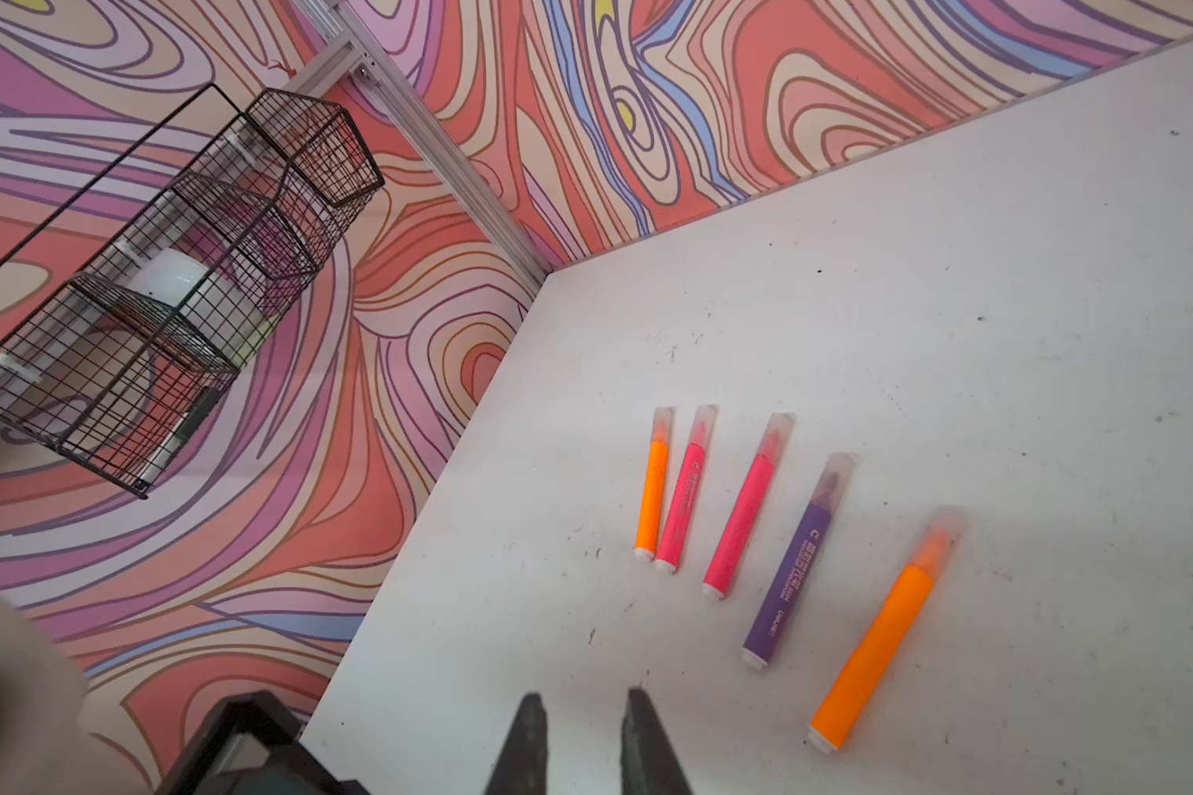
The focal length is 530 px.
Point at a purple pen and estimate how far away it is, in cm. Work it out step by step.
Position in the image: (785, 584)
Opposite edges: (753, 663), (840, 459)
Apparent size = √((840 - 753)² + (663 - 459)²) = 222 px
True size ≈ 13.6 cm
Distance from the camera = focal length × true size / apparent size = 530 × 13.6 / 222 = 32.5 cm
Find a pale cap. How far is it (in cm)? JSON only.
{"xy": [836, 474], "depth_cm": 34.6}
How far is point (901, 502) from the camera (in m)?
0.32
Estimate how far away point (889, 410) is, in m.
0.35
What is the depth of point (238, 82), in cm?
58.4
